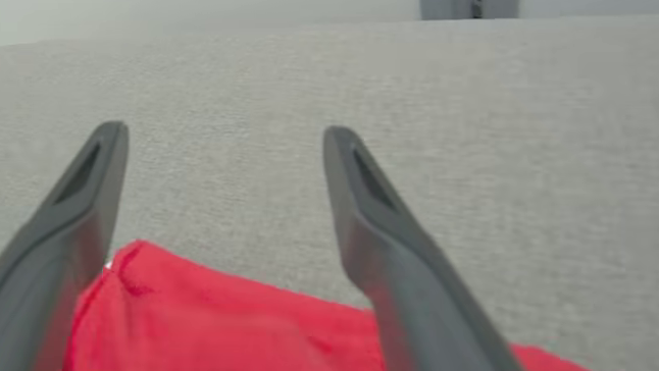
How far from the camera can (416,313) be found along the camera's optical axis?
7.5cm

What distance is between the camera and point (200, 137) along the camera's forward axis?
313 millimetres

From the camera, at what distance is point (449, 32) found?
0.358 meters

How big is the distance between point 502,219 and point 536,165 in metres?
0.037

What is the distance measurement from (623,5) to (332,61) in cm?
41.7

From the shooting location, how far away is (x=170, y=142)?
1.035ft

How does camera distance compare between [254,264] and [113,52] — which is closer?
[254,264]

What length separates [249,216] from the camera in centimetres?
26.4

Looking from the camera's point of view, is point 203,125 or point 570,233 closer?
point 570,233

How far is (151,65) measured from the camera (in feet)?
1.307

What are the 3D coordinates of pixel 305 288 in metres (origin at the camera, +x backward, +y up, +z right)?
(-0.232, -0.045, -0.011)

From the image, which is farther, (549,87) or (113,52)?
(113,52)

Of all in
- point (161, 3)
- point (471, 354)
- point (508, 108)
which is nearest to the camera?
point (471, 354)

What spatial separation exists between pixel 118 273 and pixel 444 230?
150 mm

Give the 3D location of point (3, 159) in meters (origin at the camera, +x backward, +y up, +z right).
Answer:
(-0.336, 0.016, -0.242)

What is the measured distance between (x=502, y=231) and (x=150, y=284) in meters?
0.157

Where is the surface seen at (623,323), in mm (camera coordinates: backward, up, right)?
(-207, -48, 104)

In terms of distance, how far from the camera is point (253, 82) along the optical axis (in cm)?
34.8

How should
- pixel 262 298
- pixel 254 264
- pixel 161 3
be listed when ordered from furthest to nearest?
pixel 161 3 → pixel 254 264 → pixel 262 298

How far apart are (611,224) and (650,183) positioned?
30mm

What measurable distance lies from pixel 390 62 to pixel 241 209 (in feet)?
0.478

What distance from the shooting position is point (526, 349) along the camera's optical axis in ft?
0.660

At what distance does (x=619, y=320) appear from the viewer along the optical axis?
0.680 ft
